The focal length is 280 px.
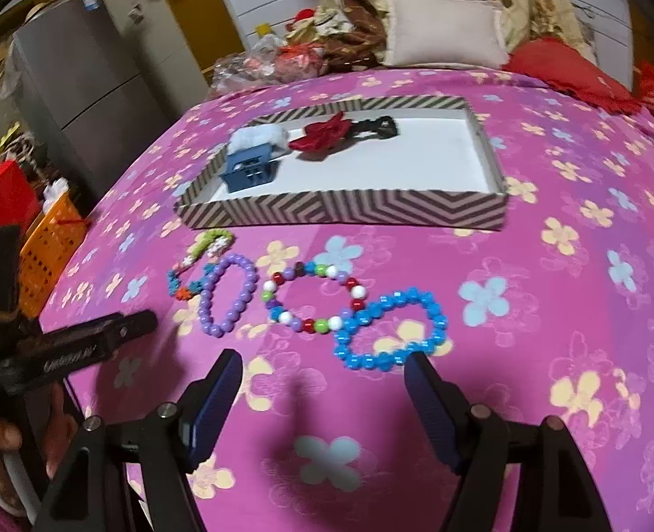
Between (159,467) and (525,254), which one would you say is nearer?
(159,467)

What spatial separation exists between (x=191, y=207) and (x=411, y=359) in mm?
262

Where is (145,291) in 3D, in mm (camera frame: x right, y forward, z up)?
(-204, 264, -27)

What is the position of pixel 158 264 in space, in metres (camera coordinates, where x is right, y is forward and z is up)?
(-0.200, 0.288, 0.004)

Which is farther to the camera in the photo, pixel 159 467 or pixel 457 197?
pixel 457 197

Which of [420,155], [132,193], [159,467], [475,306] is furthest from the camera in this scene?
[132,193]

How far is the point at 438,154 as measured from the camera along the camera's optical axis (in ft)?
0.90

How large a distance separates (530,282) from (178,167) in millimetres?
589

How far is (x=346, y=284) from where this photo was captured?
194mm

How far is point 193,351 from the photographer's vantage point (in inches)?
7.76

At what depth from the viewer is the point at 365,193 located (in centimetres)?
20.3

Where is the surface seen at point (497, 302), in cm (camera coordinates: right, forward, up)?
(11.3, 15.9, -2.3)

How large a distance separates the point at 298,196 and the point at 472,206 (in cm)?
13.7

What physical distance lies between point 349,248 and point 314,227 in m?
0.04

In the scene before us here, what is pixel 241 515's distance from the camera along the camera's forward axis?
111mm

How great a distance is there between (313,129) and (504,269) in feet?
1.00

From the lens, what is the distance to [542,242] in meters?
0.17

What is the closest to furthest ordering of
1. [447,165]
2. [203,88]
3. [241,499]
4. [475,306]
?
1. [241,499]
2. [475,306]
3. [447,165]
4. [203,88]

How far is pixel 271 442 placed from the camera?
141mm

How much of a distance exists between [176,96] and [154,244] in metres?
1.68

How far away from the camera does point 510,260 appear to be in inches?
6.87

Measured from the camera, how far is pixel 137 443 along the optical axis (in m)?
0.06

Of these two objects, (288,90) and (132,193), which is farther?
(288,90)
